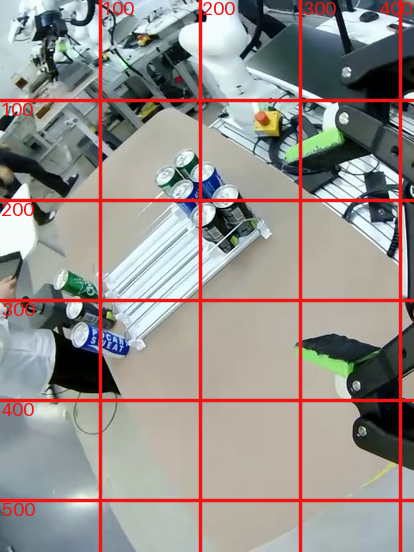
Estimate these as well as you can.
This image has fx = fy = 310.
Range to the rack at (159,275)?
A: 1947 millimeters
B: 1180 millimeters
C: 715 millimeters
C

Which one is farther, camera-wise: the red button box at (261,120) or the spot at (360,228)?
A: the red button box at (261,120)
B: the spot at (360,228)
A

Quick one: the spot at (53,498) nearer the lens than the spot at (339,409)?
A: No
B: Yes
A

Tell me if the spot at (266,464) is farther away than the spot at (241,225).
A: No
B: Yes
A

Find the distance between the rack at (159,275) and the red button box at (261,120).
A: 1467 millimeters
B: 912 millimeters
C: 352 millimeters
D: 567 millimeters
D

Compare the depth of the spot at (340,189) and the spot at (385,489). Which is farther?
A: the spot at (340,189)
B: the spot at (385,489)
B

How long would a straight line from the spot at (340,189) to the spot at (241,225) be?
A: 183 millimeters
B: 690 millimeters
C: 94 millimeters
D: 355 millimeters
D

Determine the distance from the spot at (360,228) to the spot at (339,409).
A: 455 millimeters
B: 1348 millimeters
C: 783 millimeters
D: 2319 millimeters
A

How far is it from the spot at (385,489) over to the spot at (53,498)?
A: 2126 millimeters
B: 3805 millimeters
A

